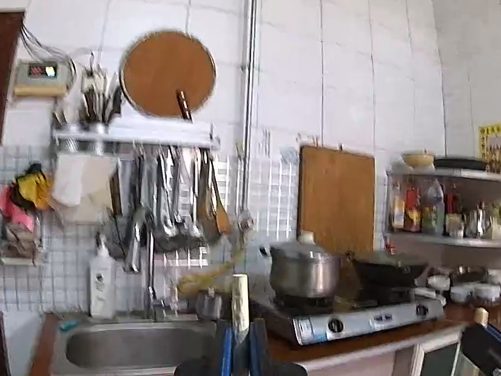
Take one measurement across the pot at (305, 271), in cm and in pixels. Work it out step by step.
Physical size ≈ 23.9 cm
Opposite edges: (269, 278), (339, 257)
Apparent size = √((339 - 269)² + (278 - 257)²) = 73 px
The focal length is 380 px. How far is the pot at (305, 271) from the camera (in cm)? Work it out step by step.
Depth = focal length · physical size / apparent size = 380 · 23.9 / 73 = 124.4 cm
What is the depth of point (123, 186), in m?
1.245
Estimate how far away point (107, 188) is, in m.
1.150
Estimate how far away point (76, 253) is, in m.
1.242
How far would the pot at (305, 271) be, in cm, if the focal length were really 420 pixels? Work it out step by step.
Depth = focal length · physical size / apparent size = 420 · 23.9 / 73 = 137.5 cm
